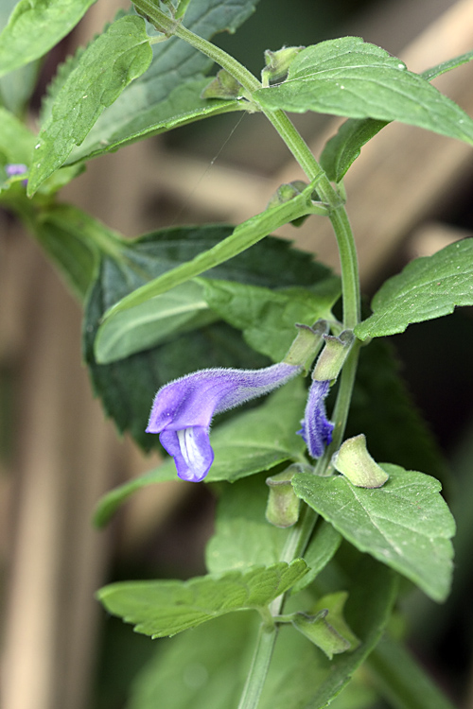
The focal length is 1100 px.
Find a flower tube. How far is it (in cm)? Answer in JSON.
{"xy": [201, 406], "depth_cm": 13.3}
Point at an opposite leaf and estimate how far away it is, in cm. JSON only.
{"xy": [196, 596], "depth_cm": 11.6}
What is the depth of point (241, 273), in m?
0.17
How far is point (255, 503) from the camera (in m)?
0.15
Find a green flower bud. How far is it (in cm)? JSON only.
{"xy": [321, 632], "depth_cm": 13.8}
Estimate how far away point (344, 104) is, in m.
0.11
